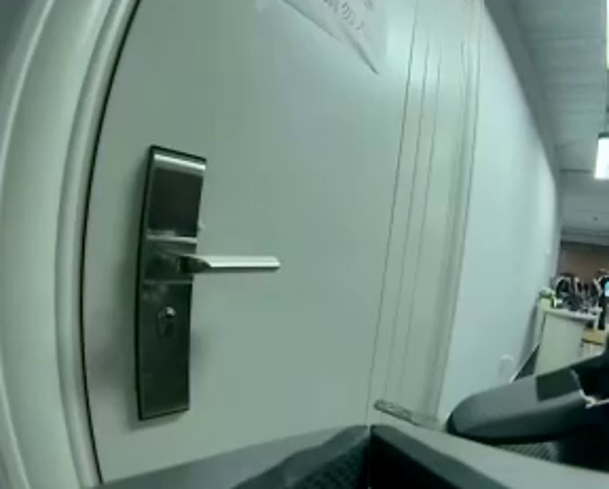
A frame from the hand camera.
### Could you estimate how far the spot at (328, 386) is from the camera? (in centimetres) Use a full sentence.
The depth of the spot at (328, 386) is 58.5 centimetres.

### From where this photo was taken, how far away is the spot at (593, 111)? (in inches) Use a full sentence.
Relative to the camera, the spot at (593, 111) sits at a depth of 74.9 inches.

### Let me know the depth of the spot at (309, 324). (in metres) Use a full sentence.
From the viewpoint of this photo, the spot at (309, 324) is 0.541 metres away.

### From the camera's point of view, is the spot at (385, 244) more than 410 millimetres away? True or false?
True

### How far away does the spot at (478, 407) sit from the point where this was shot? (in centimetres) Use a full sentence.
From the lens, the spot at (478, 407) is about 14.4 centimetres away.

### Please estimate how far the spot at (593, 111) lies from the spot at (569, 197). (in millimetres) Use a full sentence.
Taking depth into account, the spot at (593, 111) and the spot at (569, 197) are 1959 millimetres apart.

